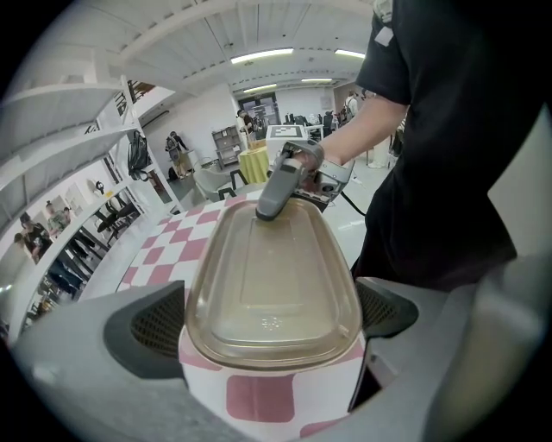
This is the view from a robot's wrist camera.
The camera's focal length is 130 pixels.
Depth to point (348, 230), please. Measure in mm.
1174 millimetres.
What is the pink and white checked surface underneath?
A clear brownish container
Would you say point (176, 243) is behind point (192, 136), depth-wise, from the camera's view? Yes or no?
No.
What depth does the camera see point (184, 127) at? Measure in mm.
3466 millimetres.
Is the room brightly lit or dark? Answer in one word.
Bright
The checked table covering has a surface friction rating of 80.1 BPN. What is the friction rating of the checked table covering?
The checked table covering has a friction rating of 80.1 BPN.
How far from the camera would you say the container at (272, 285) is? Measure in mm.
97 millimetres.
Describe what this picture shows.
A wide-angle view shows a gripper around a see-through brownish container on a pink and white checked surface, with a person in black standing beside it and other people in a white room behind.
